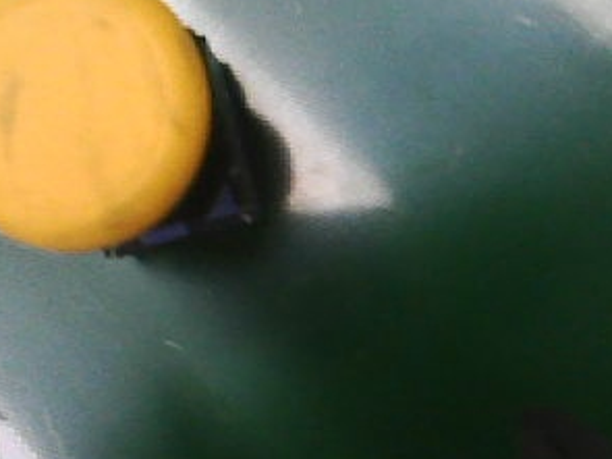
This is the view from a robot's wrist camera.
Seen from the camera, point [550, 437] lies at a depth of 4.3 inches.
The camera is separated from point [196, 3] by 8.1 inches.
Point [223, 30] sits 8.1 inches from the camera.
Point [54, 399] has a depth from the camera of 8.1 inches.
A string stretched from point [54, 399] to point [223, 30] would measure 3.3 inches.
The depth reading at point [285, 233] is 8.1 inches.
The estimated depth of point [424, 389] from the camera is 8.0 inches.
